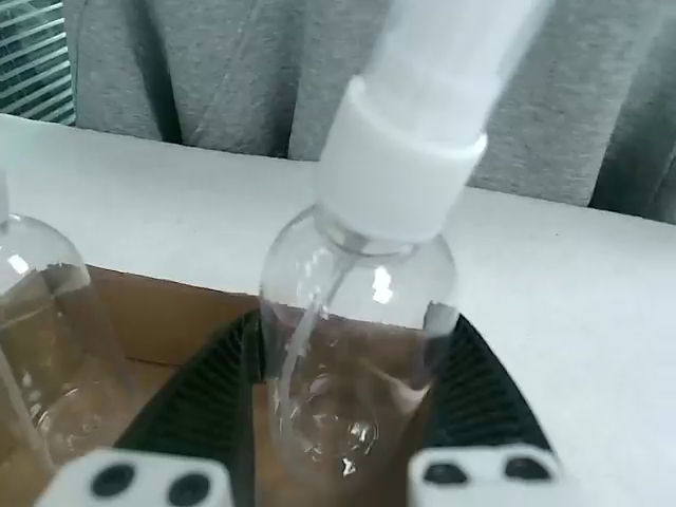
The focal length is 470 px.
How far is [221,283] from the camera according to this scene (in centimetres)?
27.4

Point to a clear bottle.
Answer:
(358, 302)

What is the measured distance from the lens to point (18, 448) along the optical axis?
0.185 m
